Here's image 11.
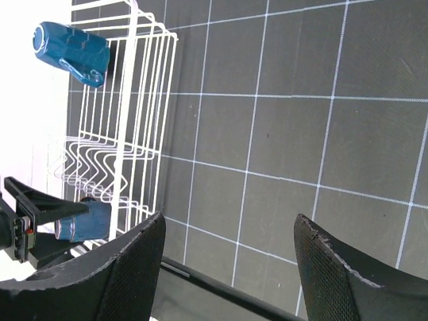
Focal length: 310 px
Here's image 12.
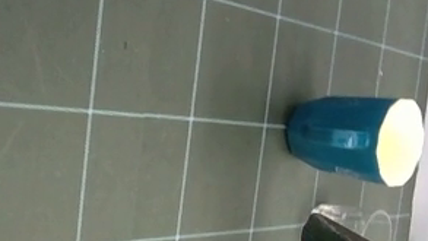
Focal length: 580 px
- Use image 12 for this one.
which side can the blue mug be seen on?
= right
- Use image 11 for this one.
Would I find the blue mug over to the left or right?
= left
